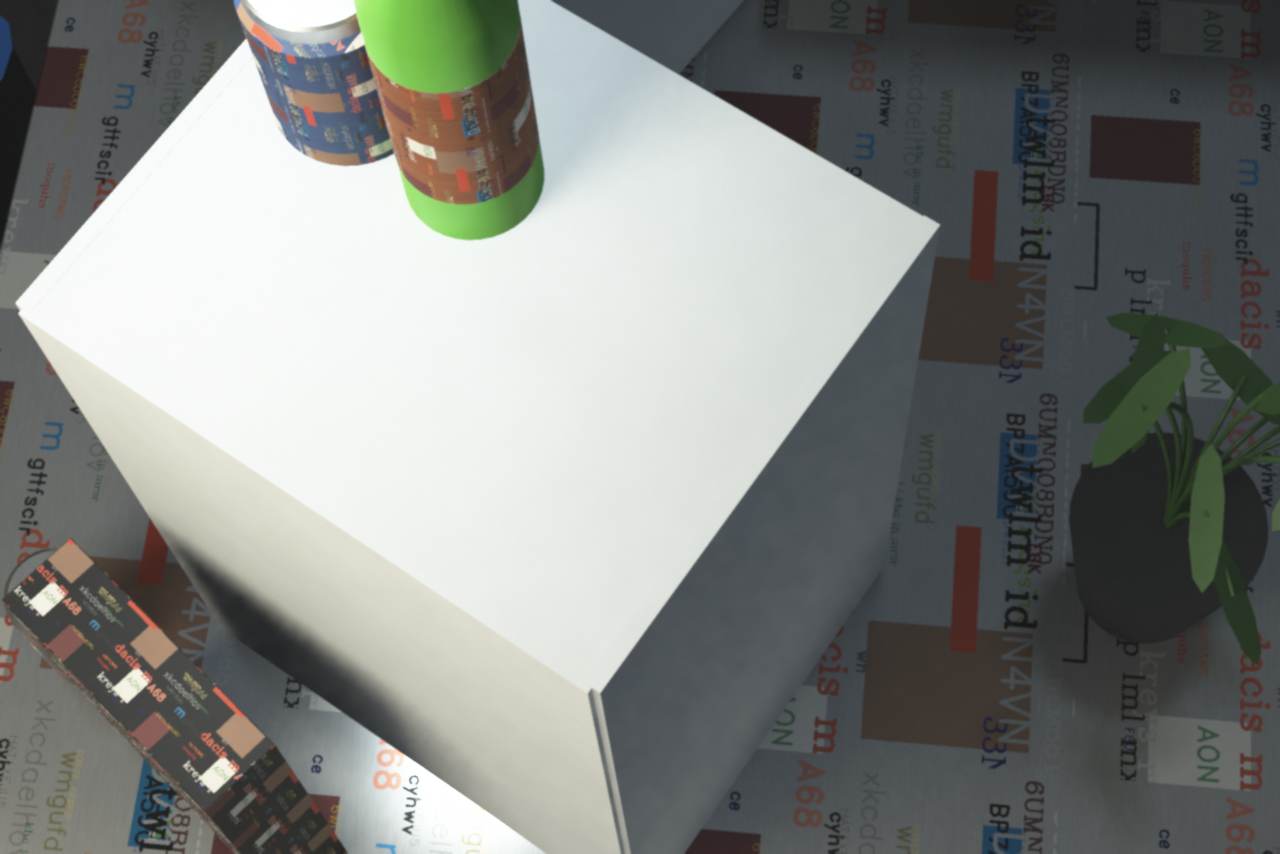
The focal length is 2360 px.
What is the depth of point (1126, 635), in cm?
168.8
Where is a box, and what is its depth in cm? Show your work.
Position in the image: (169, 709)
Endpoints: (143, 756), (216, 685)
Size in pixels = √((216 - 143)² + (756 - 685)²) = 102 px
Real size ≈ 6.0 cm
Depth = focal length × real size / size in pixels = 2360 × 6.0 / 102 = 138.8 cm
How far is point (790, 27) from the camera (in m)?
1.92
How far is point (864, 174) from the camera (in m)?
1.87
